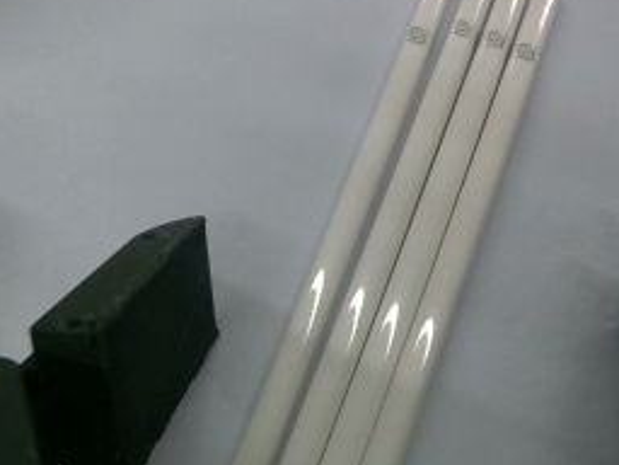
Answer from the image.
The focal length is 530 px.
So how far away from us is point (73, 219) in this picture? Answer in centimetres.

~12.0 cm

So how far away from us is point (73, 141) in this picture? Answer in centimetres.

~12.9 cm

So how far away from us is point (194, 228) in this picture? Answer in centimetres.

~8.4 cm

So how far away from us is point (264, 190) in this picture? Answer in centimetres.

~11.8 cm

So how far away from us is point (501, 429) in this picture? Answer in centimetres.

~9.2 cm

